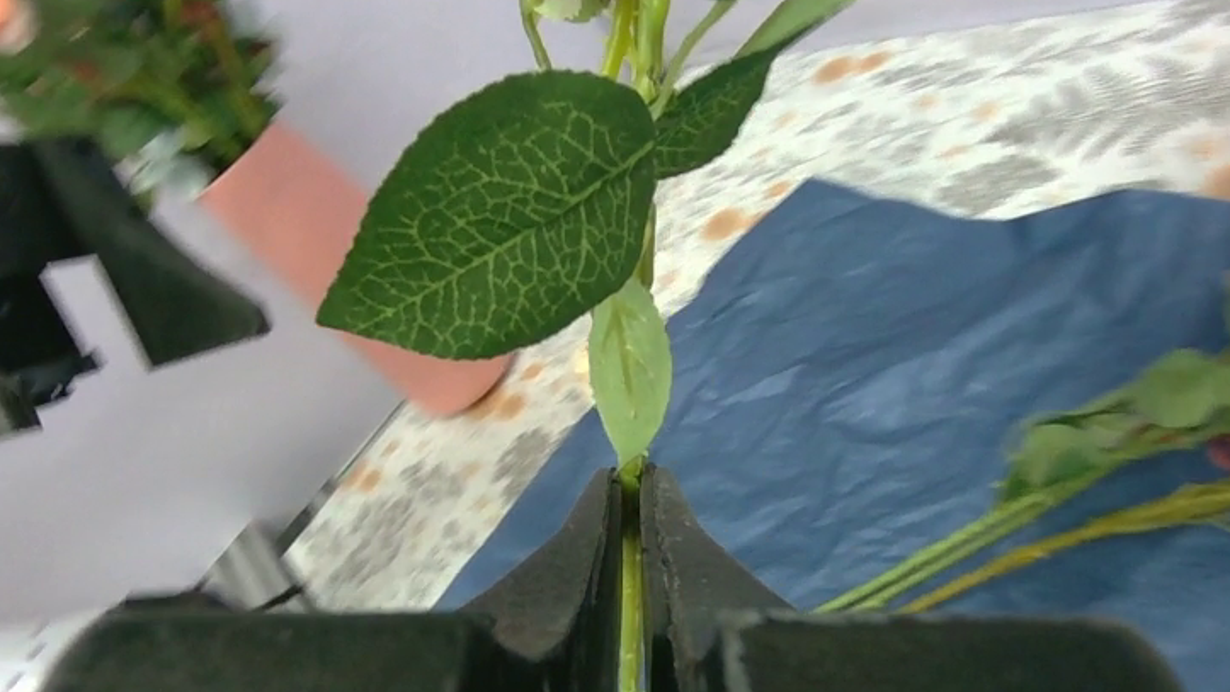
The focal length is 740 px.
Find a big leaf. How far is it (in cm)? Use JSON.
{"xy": [501, 230], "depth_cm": 10.2}
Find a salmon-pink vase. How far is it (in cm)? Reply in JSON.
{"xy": [281, 199], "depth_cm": 53.9}
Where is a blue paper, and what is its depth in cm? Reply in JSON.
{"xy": [892, 327], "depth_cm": 45.5}
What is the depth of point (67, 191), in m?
0.288
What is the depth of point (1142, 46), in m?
0.492
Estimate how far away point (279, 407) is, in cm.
77.4
